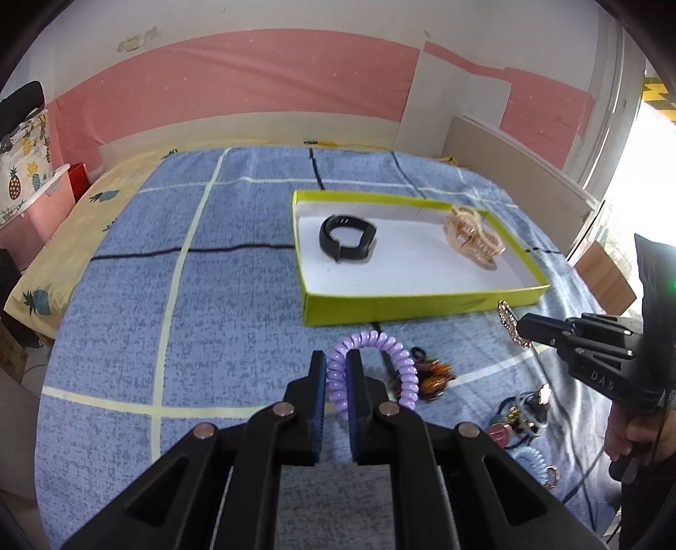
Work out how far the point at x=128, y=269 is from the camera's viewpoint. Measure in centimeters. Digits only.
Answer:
19.5
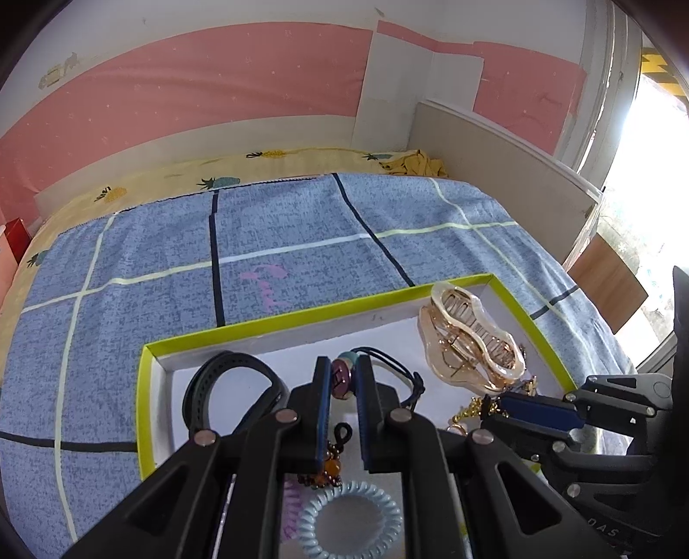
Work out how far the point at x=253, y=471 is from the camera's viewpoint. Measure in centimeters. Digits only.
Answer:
5.1
